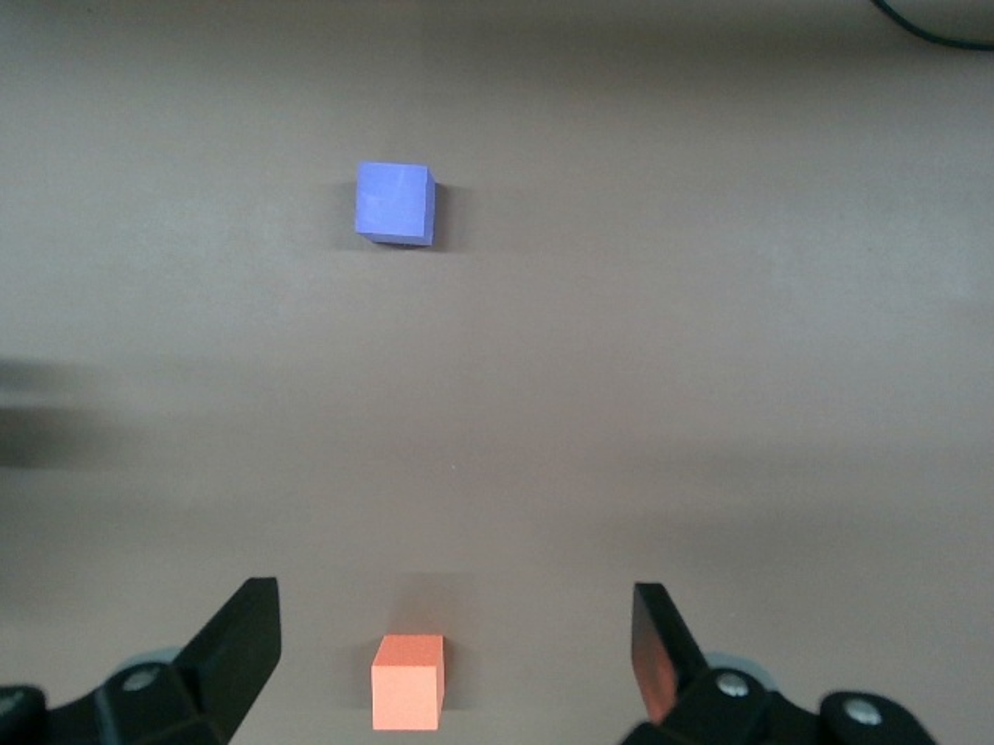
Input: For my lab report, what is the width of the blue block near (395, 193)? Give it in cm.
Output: 6.6 centimeters.
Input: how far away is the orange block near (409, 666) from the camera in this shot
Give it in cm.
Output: 55.5 centimeters.
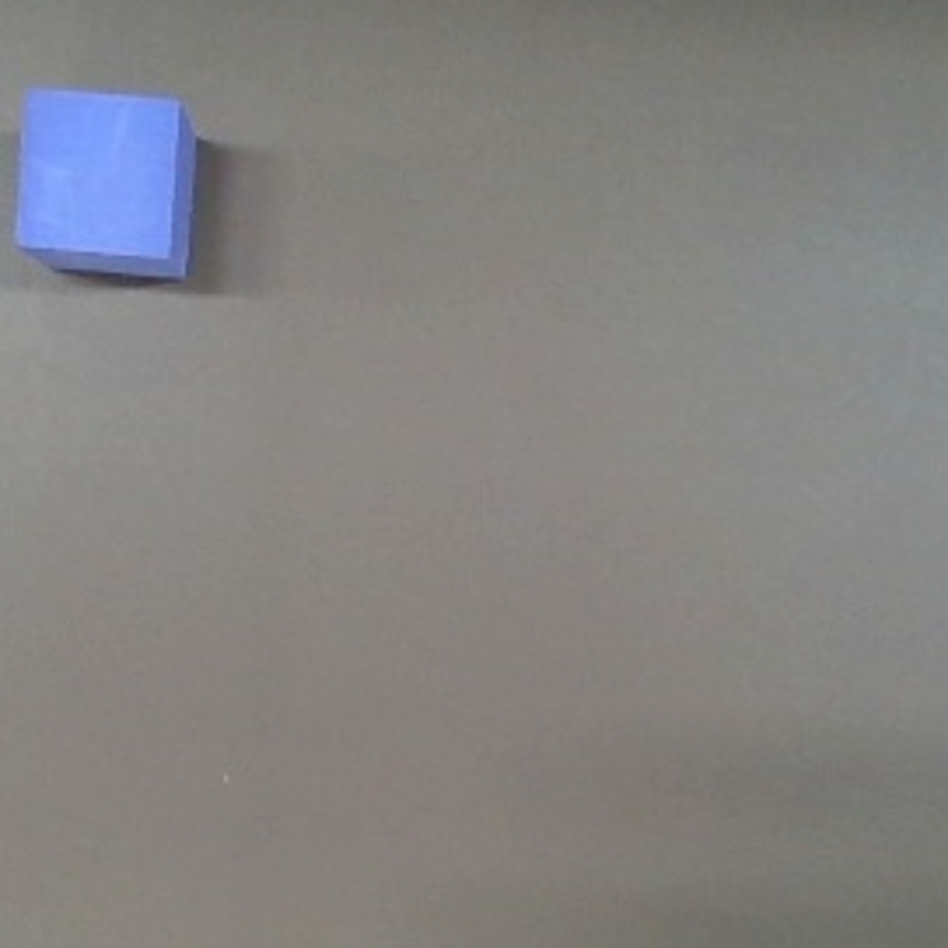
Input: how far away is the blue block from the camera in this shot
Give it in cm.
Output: 51.3 centimeters.
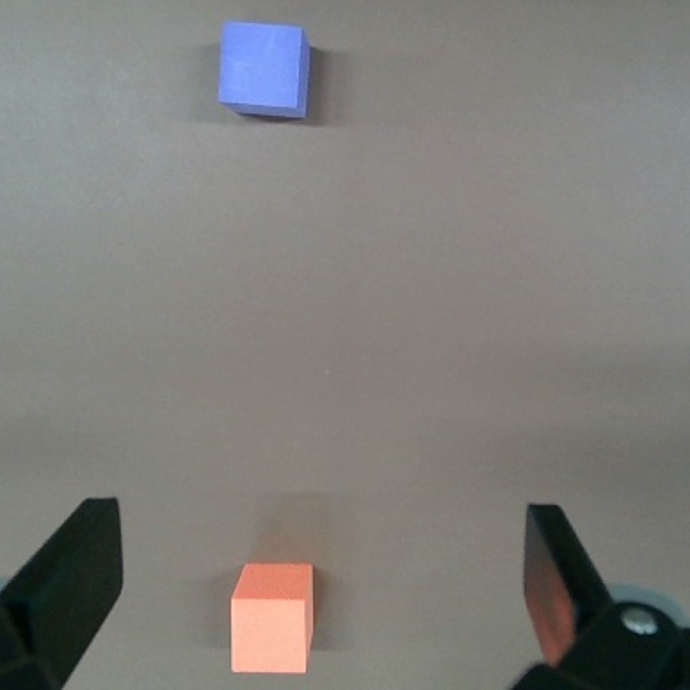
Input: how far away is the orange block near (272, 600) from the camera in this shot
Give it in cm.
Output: 55.5 centimeters.
